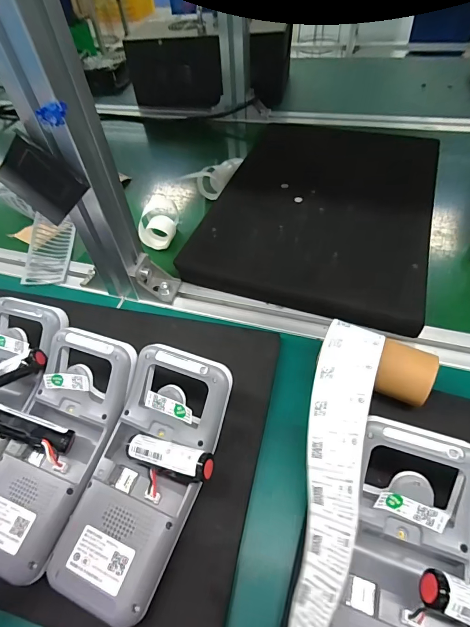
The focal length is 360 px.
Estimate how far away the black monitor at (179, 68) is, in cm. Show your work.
Endpoints: (128, 72), (221, 72)
Real span ≈ 18.0 cm
Span in the image = 221 - 128 = 93 px
Depth = focal length × real span / span in the image = 360 × 18.0 / 93 = 69.7 cm
